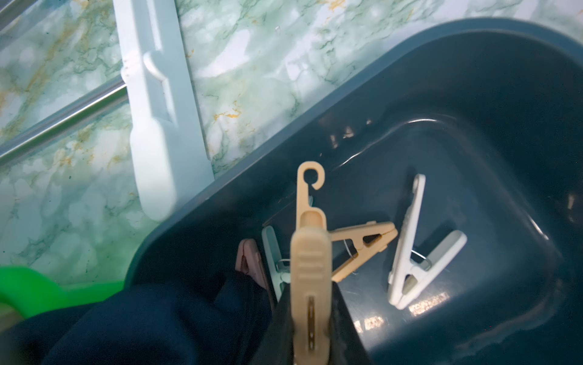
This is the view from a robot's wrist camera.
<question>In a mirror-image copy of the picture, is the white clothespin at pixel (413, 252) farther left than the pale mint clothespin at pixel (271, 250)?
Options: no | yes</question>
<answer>yes</answer>
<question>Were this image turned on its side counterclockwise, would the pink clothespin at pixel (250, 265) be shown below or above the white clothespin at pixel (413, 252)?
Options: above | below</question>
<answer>below</answer>
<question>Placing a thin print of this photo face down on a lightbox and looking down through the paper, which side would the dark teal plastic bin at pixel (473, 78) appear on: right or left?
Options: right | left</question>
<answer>left</answer>
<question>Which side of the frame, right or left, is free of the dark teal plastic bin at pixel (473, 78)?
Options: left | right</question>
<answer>left</answer>
